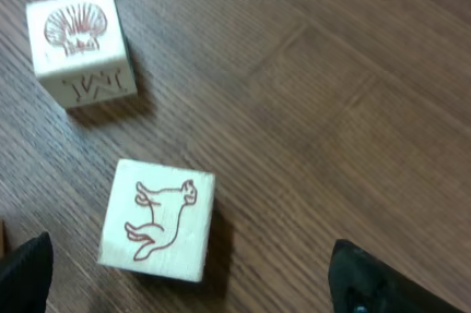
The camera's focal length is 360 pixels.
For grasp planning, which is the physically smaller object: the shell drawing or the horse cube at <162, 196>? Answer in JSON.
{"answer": "shell drawing"}
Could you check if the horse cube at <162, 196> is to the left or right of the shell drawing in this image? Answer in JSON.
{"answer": "right"}
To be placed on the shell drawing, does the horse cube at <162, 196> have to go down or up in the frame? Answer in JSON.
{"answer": "up"}
